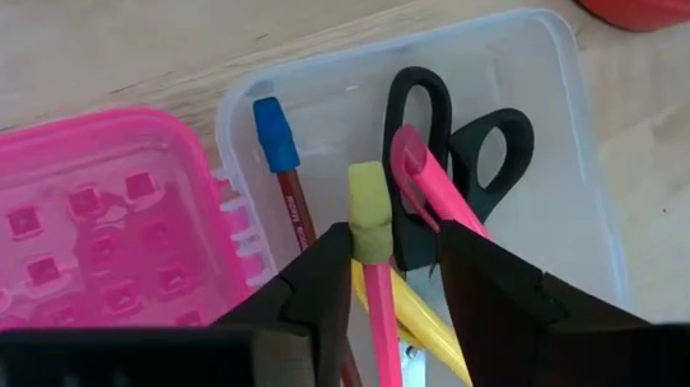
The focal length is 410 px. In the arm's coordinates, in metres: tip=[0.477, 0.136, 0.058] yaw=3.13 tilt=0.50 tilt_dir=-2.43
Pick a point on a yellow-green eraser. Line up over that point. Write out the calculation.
Yellow-green eraser: at (371, 228)
Spot straight below the gripper: (392, 233)
Error right in the image ≈ -0.006 m
Error up in the image ≈ 0.002 m
Image right, in the arm's axes = (cos(yaw), sin(yaw)) = (cos(3.13), sin(3.13)) = (-1.000, 0.012)
Image up, in the arm's axes = (-sin(yaw), cos(yaw)) = (-0.012, -1.000)
Move = error right × image right + error up × image up = -0.006 × (-1.000, 0.012) + 0.002 × (-0.012, -1.000) = (0.006, -0.002) m
Goal = tip + move = (0.477, 0.136) + (0.006, -0.002) = (0.483, 0.134) m
Length of the move = √(0.006² + (-0.002)²) = 0.006 m
Lined up to begin with (within 0.02 m)? 0.006 < 0.02, so yes
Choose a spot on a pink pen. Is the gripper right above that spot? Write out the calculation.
Pink pen: at (434, 187)
Spot straight below the gripper: (392, 233)
Error right in the image ≈ 0.033 m
Error up in the image ≈ 0.008 m
Image right, in the arm's axes = (cos(yaw), sin(yaw)) = (cos(3.13), sin(3.13)) = (-1.000, 0.012)
Image up, in the arm's axes = (-sin(yaw), cos(yaw)) = (-0.012, -1.000)
Move = error right × image right + error up × image up = 0.033 × (-1.000, 0.012) + 0.008 × (-0.012, -1.000) = (-0.033, -0.008) m
Goal = tip + move = (0.477, 0.136) + (-0.033, -0.008) = (0.444, 0.128) m
Length of the move = √((-0.033)² + (-0.008)²) = 0.034 m
Lined up (within 0.02 m)? 0.034 ≥ 0.02, so no
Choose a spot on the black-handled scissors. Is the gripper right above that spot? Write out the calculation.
Black-handled scissors: at (471, 168)
Spot straight below the gripper: (392, 233)
Error right in the image ≈ 0.056 m
Error up in the image ≈ 0.015 m
Image right, in the arm's axes = (cos(yaw), sin(yaw)) = (cos(3.13), sin(3.13)) = (-1.000, 0.012)
Image up, in the arm's axes = (-sin(yaw), cos(yaw)) = (-0.012, -1.000)
Move = error right × image right + error up × image up = 0.056 × (-1.000, 0.012) + 0.015 × (-0.012, -1.000) = (-0.056, -0.014) m
Goal = tip + move = (0.477, 0.136) + (-0.056, -0.014) = (0.421, 0.122) m
Length of the move = √((-0.056)² + (-0.014)²) = 0.058 m
Lined up (within 0.02 m)? 0.058 ≥ 0.02, so no
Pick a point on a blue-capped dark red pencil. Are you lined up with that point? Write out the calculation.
Blue-capped dark red pencil: at (285, 178)
Spot straight below the gripper: (392, 233)
Error right in the image ≈ -0.018 m
Error up in the image ≈ 0.012 m
Image right, in the arm's axes = (cos(yaw), sin(yaw)) = (cos(3.13), sin(3.13)) = (-1.000, 0.012)
Image up, in the arm's axes = (-sin(yaw), cos(yaw)) = (-0.012, -1.000)
Move = error right × image right + error up × image up = -0.018 × (-1.000, 0.012) + 0.012 × (-0.012, -1.000) = (0.018, -0.012) m
Goal = tip + move = (0.477, 0.136) + (0.018, -0.012) = (0.495, 0.124) m
Length of the move = √(0.018² + (-0.012)²) = 0.022 m
Lined up (within 0.02 m)? 0.022 ≥ 0.02, so no
